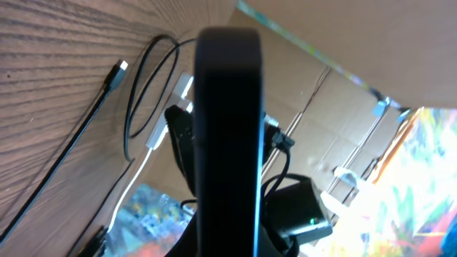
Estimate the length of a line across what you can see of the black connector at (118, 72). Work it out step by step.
Actual span ~ 3.2 cm
Endpoints: (106, 90), (125, 62)
Span in pixels = sqrt((125 - 106)**2 + (90 - 62)**2) = 34 px
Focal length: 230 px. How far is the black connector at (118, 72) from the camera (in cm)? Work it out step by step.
Depth = focal length * actual span / span in pixels = 230 * 3.2 / 34 = 21.6 cm
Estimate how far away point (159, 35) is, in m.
0.275
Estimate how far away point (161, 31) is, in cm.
27.6
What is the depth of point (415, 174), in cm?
104.0
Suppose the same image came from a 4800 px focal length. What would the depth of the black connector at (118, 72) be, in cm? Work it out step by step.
Depth = focal length * actual span / span in pixels = 4800 * 3.2 / 34 = 451.8 cm
